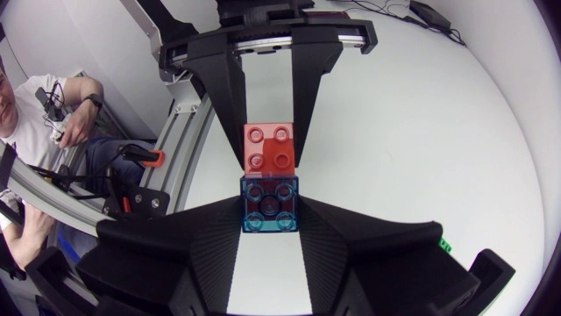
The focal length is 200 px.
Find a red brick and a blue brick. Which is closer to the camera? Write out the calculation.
Red brick: pixel (270, 148), depth ≈ 12.8 cm
Blue brick: pixel (269, 204), depth ≈ 10.7 cm
Depths: 10.7 < 12.8
Answer: blue brick
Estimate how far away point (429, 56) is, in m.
0.41
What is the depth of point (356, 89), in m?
0.36
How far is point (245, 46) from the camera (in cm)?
12.4
